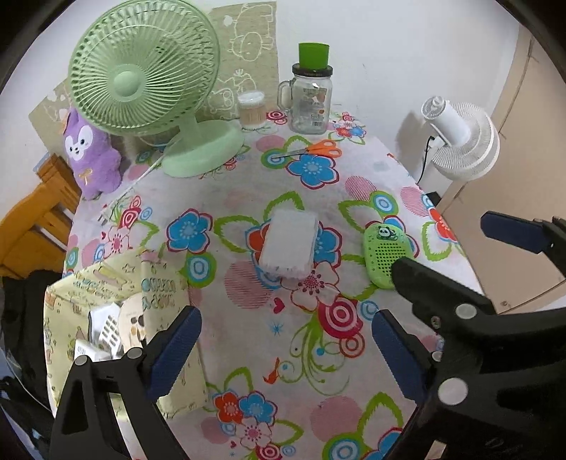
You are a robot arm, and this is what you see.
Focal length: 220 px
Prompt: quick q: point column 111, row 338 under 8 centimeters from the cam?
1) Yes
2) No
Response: 2) No

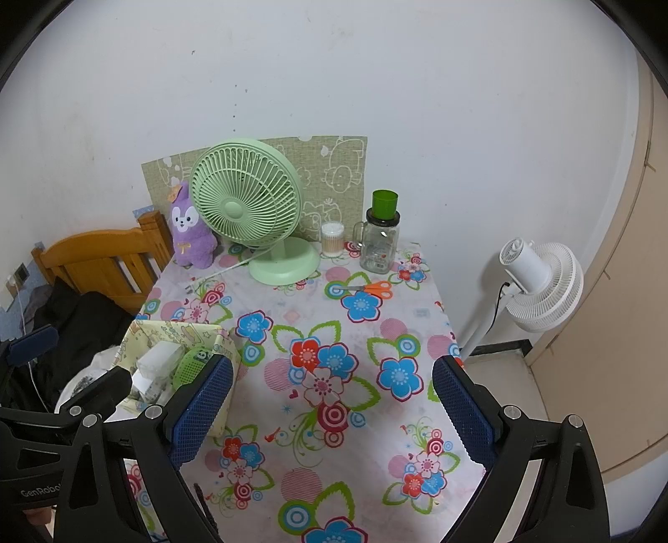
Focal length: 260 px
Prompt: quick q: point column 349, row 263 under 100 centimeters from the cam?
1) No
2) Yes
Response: 2) Yes

